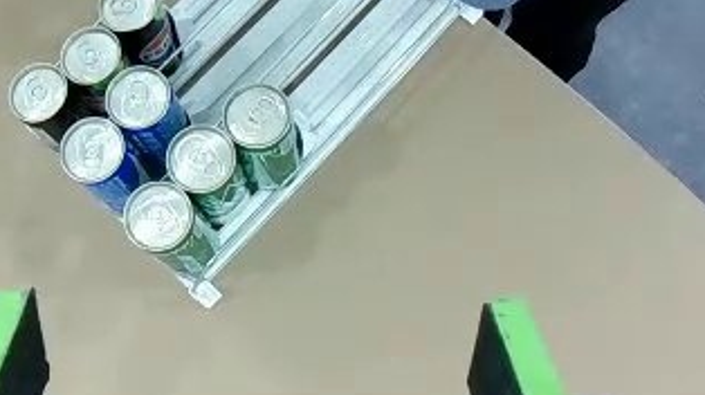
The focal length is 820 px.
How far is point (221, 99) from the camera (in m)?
0.756
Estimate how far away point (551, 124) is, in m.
0.712
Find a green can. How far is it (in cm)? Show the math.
Location: (259, 120)
Edges: (237, 146), (294, 125)
Span in pixels = √((294 − 237)² + (146 − 125)²) = 61 px
Real span ≈ 4.4 cm
Distance = focal length × real span / span in pixels = 820 × 4.4 / 61 = 59.1 cm
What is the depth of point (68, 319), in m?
0.705
